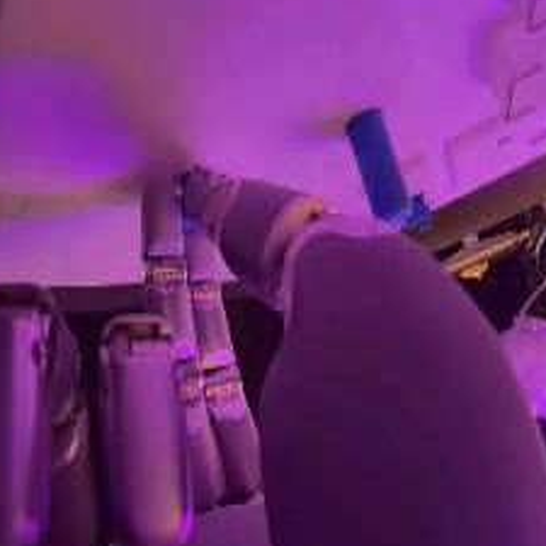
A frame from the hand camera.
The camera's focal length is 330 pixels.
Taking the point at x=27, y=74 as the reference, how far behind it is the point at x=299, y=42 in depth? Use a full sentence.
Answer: The front-to-back separation from the point at x=27, y=74 back to the point at x=299, y=42 is 30 millimetres.
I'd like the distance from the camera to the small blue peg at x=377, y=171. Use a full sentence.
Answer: From where the picture was taken, the small blue peg at x=377, y=171 is about 119 millimetres away.
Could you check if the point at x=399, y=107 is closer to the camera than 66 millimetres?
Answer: No.
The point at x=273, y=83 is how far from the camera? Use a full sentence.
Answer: The point at x=273, y=83 appears at a camera distance of 112 millimetres.
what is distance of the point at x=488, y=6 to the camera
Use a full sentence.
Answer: The range from the camera to the point at x=488, y=6 is 95 millimetres.
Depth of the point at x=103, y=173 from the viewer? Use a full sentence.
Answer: Relative to the camera, the point at x=103, y=173 sits at a depth of 120 millimetres.
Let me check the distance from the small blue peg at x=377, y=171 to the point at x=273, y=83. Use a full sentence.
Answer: A straight line from the small blue peg at x=377, y=171 to the point at x=273, y=83 would be 47 millimetres long.
